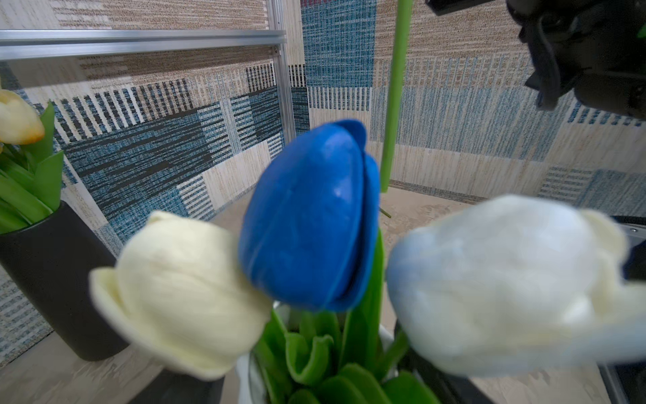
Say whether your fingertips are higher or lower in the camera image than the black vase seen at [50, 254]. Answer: lower
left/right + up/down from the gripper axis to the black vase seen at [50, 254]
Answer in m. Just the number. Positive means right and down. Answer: [-0.29, 0.09]
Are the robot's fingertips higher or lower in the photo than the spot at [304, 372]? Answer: higher
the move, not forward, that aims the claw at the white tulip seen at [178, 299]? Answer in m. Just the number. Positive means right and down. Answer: [-0.03, -0.04]
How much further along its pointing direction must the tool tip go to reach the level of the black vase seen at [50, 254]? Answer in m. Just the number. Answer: 0.14
